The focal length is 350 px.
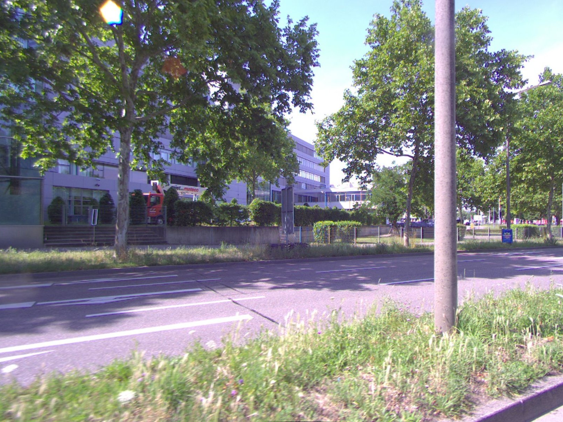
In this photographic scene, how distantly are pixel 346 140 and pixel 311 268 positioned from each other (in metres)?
12.2

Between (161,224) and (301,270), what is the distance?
15.5m

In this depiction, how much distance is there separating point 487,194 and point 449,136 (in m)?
33.0

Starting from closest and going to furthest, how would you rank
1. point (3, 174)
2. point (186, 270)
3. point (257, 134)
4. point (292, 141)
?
point (186, 270) → point (257, 134) → point (3, 174) → point (292, 141)

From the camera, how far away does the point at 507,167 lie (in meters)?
26.5

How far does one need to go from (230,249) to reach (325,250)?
445 centimetres

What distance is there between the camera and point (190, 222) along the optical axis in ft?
76.9

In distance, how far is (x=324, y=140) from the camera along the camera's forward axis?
21703 millimetres

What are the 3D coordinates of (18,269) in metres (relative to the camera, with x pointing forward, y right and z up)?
(10.36, -7.42, -1.59)

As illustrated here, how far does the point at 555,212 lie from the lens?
1895 inches

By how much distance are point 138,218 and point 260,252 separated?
14634mm

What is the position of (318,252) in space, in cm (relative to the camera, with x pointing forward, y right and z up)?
(1499, 166, -174)

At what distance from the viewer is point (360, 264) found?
12500mm

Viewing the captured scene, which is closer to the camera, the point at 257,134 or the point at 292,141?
the point at 257,134

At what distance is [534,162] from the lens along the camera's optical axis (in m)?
24.3

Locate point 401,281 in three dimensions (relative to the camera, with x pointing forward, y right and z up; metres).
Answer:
(8.33, 2.96, -1.67)

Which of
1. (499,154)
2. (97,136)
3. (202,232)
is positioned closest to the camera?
(97,136)

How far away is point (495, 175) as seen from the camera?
89.2ft

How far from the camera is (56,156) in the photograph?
46.3 ft

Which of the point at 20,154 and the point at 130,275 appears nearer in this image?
the point at 130,275

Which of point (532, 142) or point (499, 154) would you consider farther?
point (499, 154)

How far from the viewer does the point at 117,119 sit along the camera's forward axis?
12339 mm

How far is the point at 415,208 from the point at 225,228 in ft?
78.6
